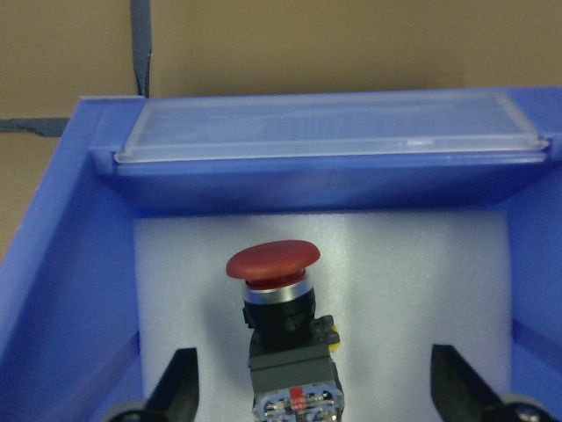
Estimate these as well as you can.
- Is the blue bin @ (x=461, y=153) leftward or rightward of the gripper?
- right
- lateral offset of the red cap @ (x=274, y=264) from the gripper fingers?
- left: 0.6 inches
